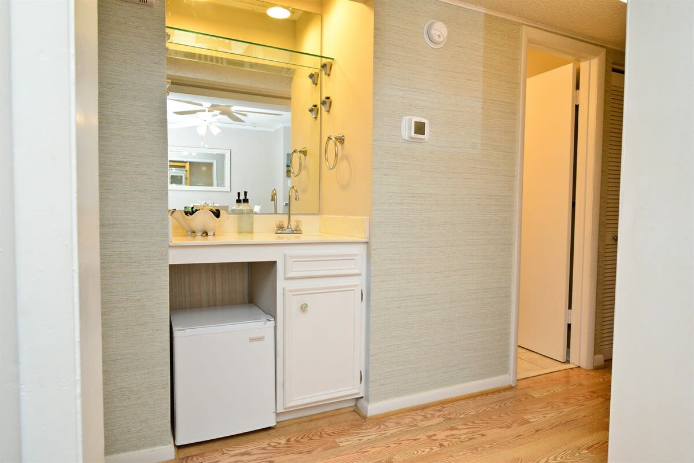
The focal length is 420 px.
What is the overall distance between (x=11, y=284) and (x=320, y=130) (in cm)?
252

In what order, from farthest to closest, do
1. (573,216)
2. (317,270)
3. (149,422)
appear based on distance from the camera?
(573,216) → (317,270) → (149,422)

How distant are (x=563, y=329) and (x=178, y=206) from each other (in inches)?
113

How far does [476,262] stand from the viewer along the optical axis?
102 inches

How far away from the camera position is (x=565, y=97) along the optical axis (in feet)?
10.4

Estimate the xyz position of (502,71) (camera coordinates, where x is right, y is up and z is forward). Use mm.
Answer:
(968, 993, 2623)

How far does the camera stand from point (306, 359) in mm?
2209

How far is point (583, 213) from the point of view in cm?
307

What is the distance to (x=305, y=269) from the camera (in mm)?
2191

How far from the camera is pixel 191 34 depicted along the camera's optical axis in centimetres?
247

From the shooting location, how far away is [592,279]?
305 cm

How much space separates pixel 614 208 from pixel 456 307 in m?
1.62

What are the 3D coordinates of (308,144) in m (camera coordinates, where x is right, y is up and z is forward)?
(-0.26, 0.59, 2.85)

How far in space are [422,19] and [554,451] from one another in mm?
2310

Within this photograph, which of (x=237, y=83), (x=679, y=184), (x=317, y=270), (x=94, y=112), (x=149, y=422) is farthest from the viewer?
(x=237, y=83)

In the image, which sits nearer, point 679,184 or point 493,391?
point 679,184

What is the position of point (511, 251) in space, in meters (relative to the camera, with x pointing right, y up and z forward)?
(1.06, -0.13, 2.73)

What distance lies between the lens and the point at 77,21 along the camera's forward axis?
53 centimetres

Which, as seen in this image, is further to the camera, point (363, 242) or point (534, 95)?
point (534, 95)

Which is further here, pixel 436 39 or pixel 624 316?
pixel 436 39

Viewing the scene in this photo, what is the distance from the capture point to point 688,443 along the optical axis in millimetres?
1201

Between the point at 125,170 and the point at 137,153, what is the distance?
0.08 m

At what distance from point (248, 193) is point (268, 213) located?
18 cm
